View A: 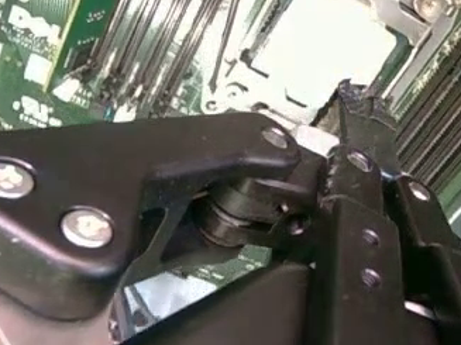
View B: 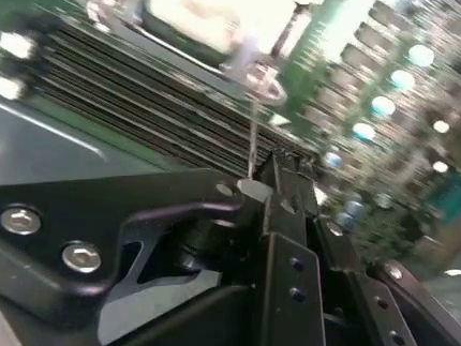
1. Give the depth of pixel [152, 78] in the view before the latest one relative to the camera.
9.2 inches.
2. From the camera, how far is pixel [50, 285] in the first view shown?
2.7 inches.
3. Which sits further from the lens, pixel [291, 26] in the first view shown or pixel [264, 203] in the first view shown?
Pixel [291, 26] in the first view shown.
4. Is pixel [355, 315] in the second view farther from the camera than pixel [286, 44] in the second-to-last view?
No.
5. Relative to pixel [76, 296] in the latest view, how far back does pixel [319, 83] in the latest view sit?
5.2 inches.
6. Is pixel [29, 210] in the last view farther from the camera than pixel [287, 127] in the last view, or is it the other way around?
Pixel [287, 127] in the last view.
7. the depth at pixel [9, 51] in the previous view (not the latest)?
9.4 inches.
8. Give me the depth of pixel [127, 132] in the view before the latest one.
3.7 inches.
